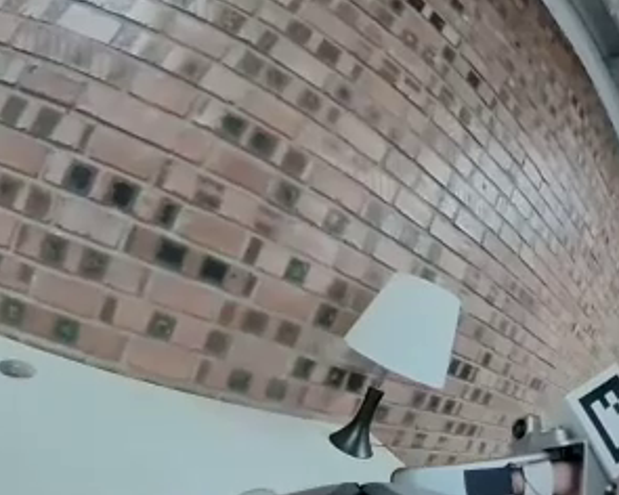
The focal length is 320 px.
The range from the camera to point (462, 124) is 29.4 in.
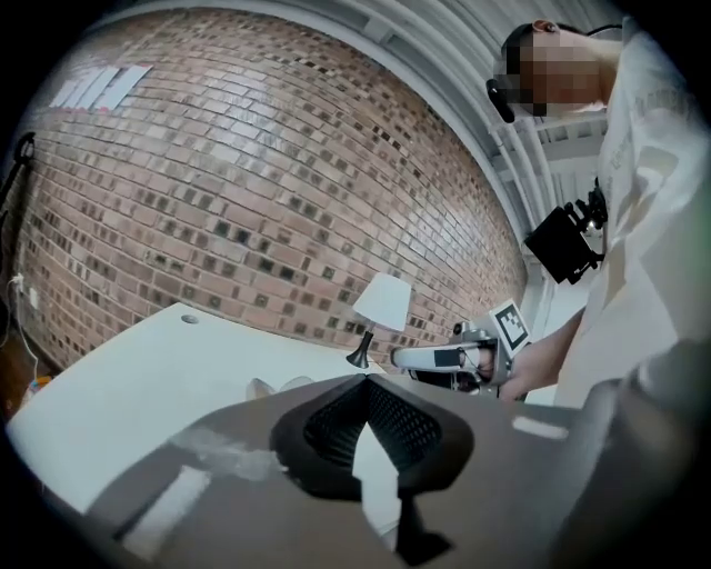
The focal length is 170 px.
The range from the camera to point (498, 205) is 48.1 in.
